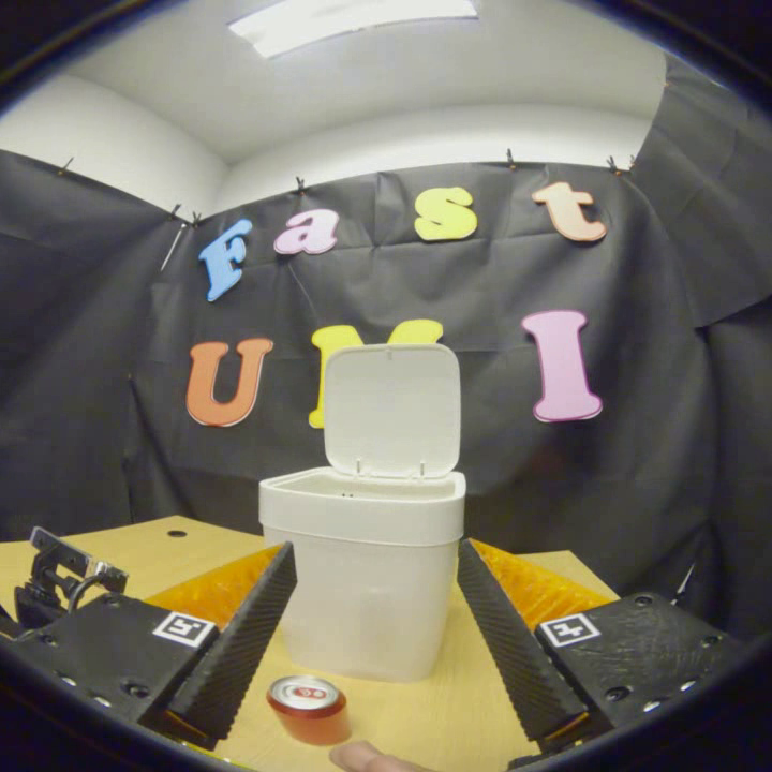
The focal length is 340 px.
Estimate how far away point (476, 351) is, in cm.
79.4
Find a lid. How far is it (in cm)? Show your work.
Position in the image: (394, 389)
Opposite edges: (324, 411), (460, 411)
Apparent span = 460 - 324 = 136 px
Real span ≈ 19.4 cm
Depth = focal length * real span / apparent span = 340 * 19.4 / 136 = 48.5 cm
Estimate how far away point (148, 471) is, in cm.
94.0
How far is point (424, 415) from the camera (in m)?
0.455
